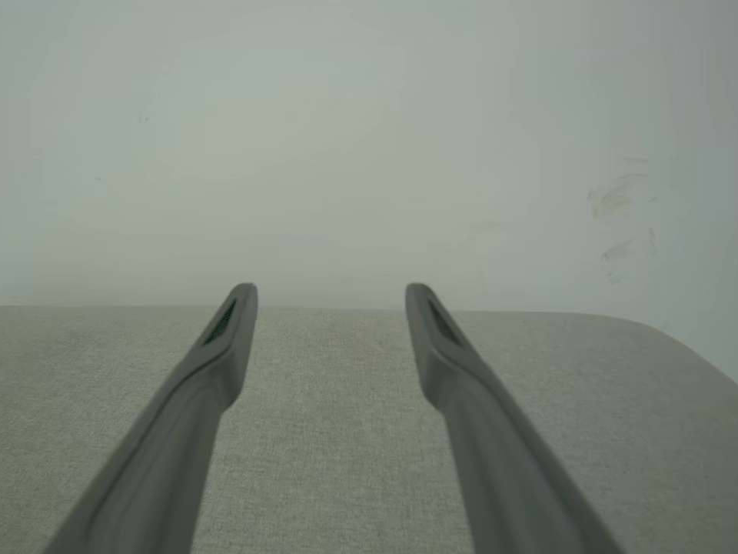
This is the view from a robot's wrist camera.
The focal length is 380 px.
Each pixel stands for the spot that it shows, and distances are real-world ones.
What is the Euclidean distance between the spot at (290, 223) and the spot at (566, 125)?
=> 0.445 m
depth check: the spot at (417, 442) beyond the spot at (566, 125)?
=> no
Does the spot at (490, 52) lie beyond 0.9 m of the camera?
=> no
At what distance from the camera does the spot at (556, 217) appear?
=> 0.627 m
The spot at (290, 223) is less than 0.3 m from camera, true?
=> no
Find the depth of the spot at (673, 155).
=> 0.597 m
